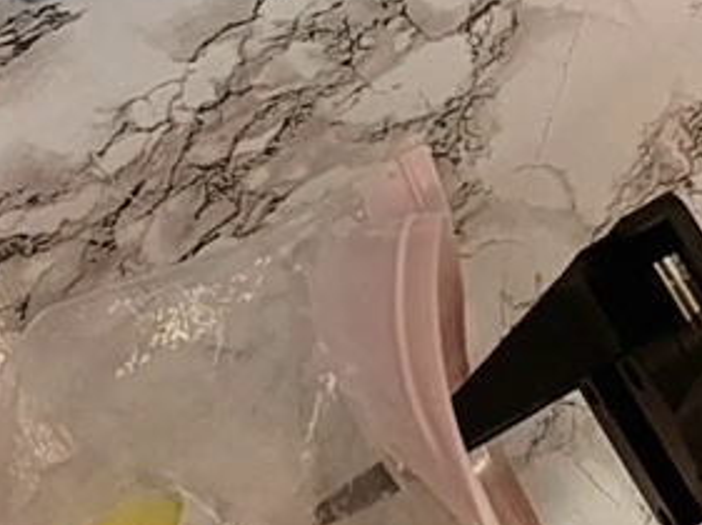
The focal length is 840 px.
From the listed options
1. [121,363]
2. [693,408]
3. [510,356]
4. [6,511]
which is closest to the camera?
[693,408]

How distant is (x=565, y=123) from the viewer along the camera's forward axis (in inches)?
13.76

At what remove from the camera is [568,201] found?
33.2 centimetres

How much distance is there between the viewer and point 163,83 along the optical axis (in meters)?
0.295

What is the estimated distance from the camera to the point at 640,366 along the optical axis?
163 mm

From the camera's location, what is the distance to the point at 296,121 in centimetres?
30.6

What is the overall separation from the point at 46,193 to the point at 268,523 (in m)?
0.124

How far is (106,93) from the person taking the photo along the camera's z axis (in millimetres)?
285

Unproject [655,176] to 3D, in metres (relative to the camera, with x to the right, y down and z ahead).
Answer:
(0.135, -0.037, 0.355)

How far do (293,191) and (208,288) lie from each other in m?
0.051

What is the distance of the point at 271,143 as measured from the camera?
11.78 inches

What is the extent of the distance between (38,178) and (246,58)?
0.303ft

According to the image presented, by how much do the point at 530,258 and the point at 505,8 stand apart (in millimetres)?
127

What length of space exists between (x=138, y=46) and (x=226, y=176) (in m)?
0.061

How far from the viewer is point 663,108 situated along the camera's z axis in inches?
14.77

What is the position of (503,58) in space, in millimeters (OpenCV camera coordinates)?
(65, -88, 353)

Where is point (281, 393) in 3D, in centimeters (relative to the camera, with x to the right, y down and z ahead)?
(-2.1, 3.9, 25.0)

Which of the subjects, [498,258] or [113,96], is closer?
[113,96]

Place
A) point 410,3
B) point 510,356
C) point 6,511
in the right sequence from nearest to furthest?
point 510,356
point 6,511
point 410,3

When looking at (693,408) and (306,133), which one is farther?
(306,133)

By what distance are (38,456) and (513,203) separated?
7.72 inches

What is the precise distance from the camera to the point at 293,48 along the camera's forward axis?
1.048 feet

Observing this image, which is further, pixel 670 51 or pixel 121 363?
pixel 670 51
